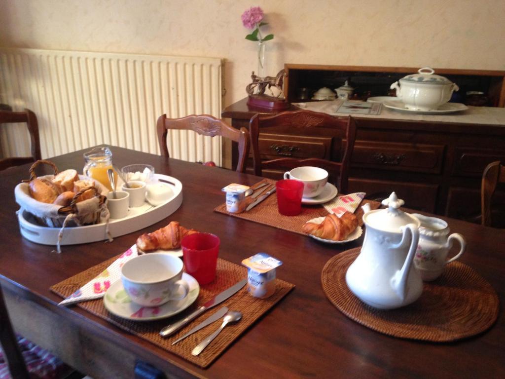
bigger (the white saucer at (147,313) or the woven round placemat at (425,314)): woven round placemat
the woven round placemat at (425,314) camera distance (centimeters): 127
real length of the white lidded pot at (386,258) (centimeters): 22
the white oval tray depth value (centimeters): 153
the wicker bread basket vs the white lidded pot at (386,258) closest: white lidded pot
